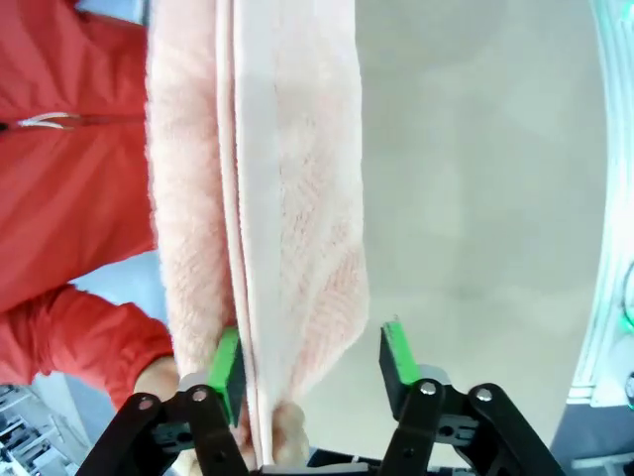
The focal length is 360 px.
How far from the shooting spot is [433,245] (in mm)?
518

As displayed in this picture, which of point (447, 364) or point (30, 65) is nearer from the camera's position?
point (30, 65)

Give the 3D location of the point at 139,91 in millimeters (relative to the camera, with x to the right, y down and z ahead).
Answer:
(-221, -189, 383)

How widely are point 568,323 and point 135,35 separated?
0.763m

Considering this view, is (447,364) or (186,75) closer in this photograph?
(186,75)

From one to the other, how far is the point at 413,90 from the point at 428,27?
10.5cm

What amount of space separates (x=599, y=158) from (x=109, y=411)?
10.850 ft

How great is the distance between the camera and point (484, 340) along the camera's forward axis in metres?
0.520

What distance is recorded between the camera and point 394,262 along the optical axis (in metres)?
0.543

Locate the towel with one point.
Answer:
[287,197]

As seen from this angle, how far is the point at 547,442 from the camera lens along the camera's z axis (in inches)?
20.14

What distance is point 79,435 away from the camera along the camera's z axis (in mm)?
2766

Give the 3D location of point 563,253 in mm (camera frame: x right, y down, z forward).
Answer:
(371, 14, 452)

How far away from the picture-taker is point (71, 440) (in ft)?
9.456

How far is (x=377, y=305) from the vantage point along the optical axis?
56.6 centimetres

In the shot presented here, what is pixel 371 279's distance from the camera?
56.1 centimetres

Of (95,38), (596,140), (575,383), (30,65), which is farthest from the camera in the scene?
(575,383)

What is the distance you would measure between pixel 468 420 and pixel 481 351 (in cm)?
49.7
